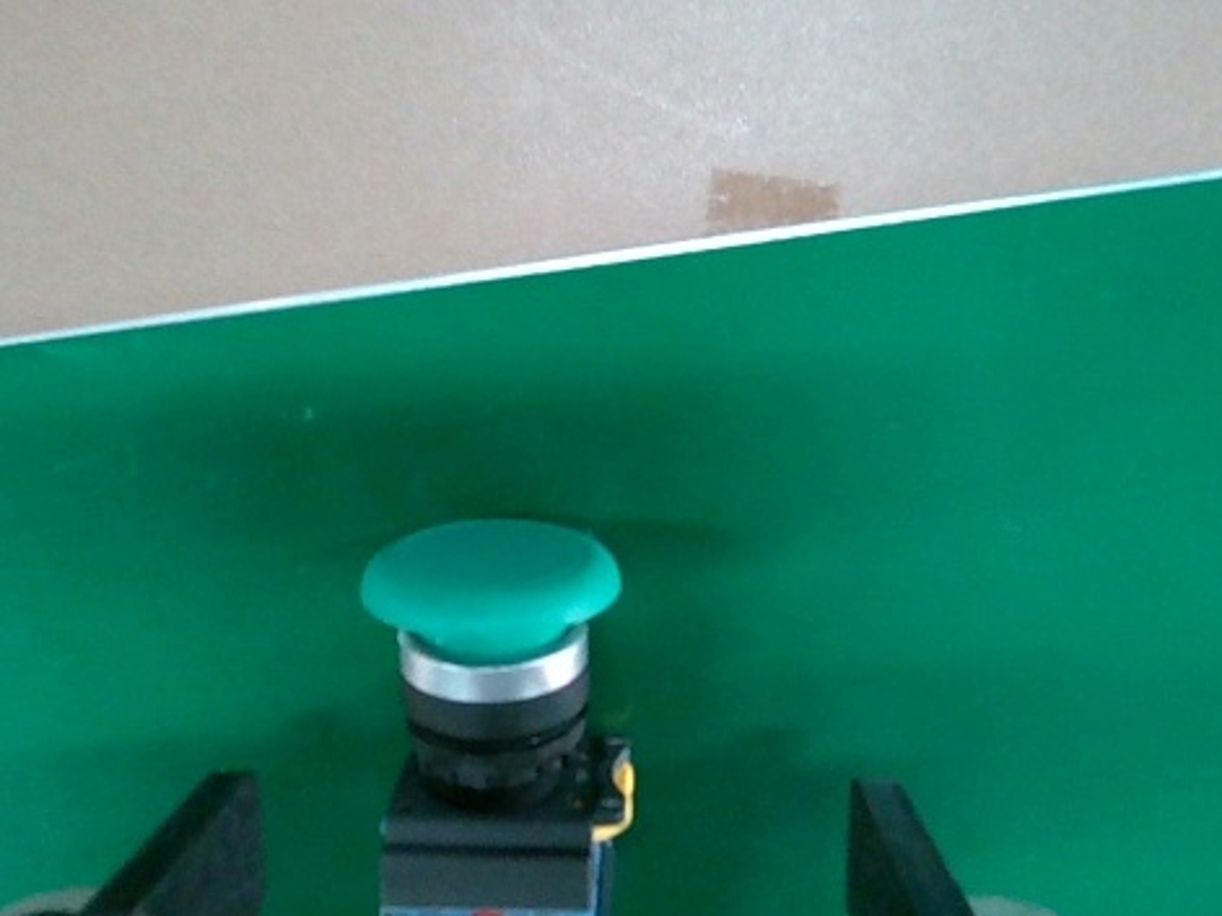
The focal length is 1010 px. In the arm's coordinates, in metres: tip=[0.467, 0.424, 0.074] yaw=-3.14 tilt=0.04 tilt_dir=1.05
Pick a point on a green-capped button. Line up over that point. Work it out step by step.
Green-capped button: at (494, 590)
Spot straight below the gripper: (563, 805)
Gap right in the image ~ -0.009 m
Gap up in the image ~ 0.038 m
Image right, in the arm's axes = (cos(yaw), sin(yaw)) = (cos(-3.14), sin(-3.14)) = (-1.000, -0.002)
Image up, in the arm's axes = (-sin(yaw), cos(yaw)) = (0.002, -1.000)
Move = gap right * image right + gap up * image up = -0.009 * (-1.000, -0.002) + 0.038 * (0.002, -1.000) = (0.009, -0.038) m
Goal = tip + move = (0.467, 0.424) + (0.009, -0.038) = (0.476, 0.386) m
Distance to move = sqrt(0.009**2 + (-0.038)**2) = 0.039 m
Lined up already (within 0.02 m)? 0.039 >= 0.02, so no
